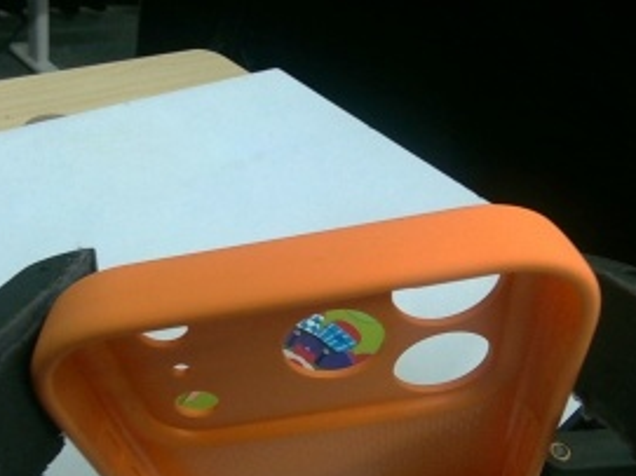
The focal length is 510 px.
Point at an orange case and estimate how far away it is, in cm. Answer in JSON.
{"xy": [224, 434], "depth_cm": 9.3}
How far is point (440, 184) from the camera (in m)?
0.46
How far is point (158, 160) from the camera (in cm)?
36.8
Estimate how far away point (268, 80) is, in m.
0.52
